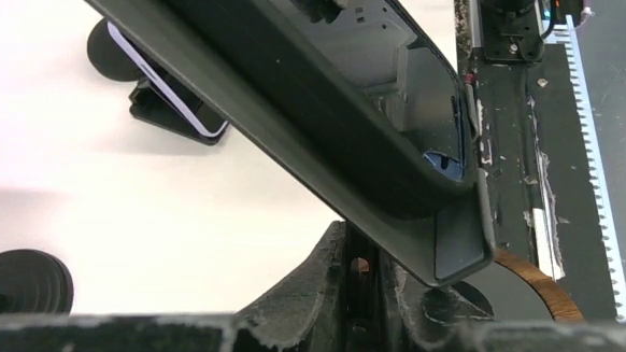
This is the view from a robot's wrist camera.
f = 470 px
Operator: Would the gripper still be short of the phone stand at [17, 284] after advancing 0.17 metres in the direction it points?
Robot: no
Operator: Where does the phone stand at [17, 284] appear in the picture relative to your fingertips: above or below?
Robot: below
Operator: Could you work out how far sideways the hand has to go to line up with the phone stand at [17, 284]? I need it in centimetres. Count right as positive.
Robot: -33
